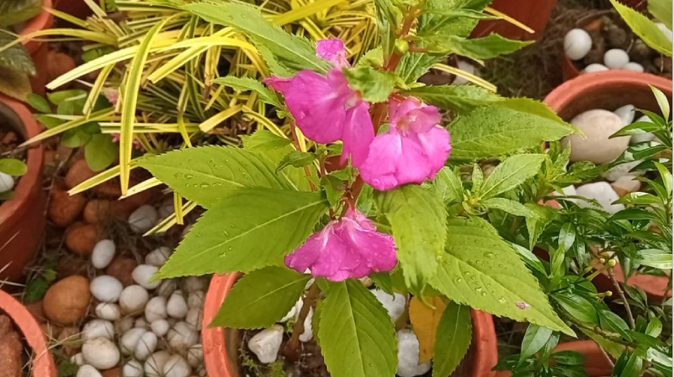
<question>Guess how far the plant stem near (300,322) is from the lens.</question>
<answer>73.7 cm</answer>
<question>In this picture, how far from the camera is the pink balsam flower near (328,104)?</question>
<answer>51.6 cm</answer>
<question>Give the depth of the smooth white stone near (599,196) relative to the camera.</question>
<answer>89.5 cm</answer>
